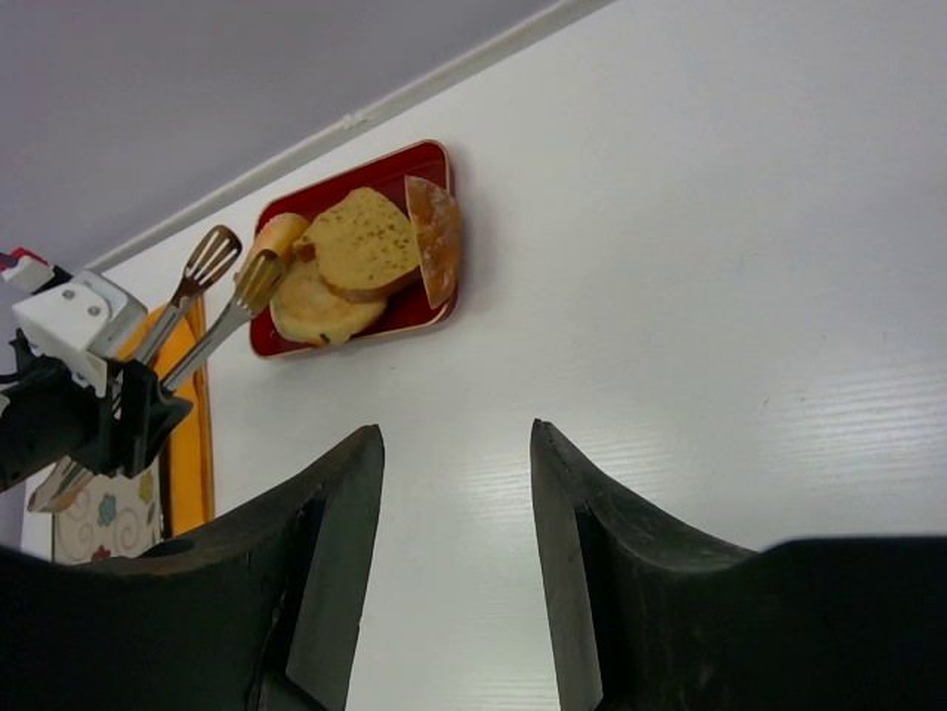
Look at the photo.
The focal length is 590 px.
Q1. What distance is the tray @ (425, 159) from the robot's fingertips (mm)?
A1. 404 mm

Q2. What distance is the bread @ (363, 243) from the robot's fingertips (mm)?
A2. 358 mm

